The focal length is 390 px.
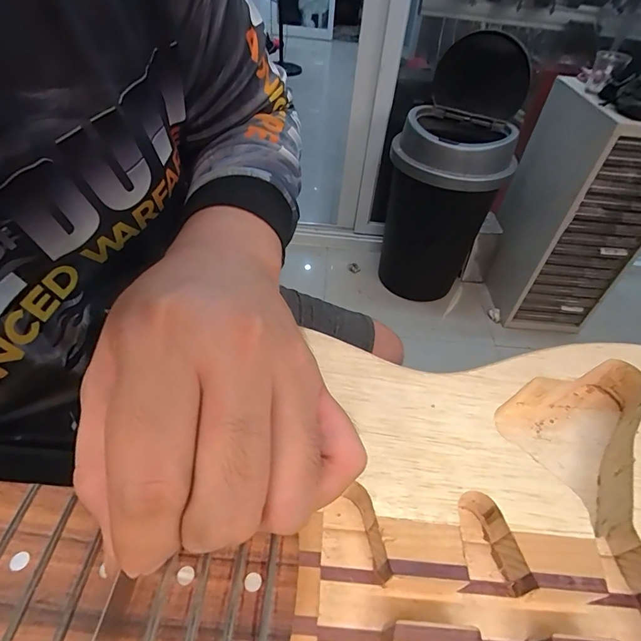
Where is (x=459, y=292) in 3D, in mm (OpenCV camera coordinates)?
(581, -116, 1637)

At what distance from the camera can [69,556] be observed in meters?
0.140

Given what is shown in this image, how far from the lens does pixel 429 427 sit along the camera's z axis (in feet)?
0.672

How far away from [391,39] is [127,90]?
3.899 feet

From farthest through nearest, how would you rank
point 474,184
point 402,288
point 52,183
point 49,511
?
point 402,288 → point 474,184 → point 52,183 → point 49,511

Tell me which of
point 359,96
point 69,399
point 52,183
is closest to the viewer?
point 52,183

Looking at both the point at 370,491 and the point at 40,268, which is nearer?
the point at 370,491

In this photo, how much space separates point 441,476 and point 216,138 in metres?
0.289

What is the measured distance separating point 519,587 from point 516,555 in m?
0.014

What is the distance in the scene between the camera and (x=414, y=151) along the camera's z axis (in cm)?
114.2

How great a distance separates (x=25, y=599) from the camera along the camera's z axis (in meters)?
0.130

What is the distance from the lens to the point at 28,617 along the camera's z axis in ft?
0.419

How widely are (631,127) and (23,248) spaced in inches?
53.53

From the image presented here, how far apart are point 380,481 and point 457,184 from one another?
1.128 m

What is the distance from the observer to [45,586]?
134mm

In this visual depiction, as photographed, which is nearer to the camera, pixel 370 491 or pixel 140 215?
pixel 370 491

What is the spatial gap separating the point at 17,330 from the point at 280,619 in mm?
205

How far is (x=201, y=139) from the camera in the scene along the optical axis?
315mm

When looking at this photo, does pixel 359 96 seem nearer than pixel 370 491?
No

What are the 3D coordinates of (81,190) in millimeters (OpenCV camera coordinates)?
(-137, -74, 224)

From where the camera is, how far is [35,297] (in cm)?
23.1

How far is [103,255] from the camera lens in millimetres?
256

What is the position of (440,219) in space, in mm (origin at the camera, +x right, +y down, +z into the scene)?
(391, -330, 1278)
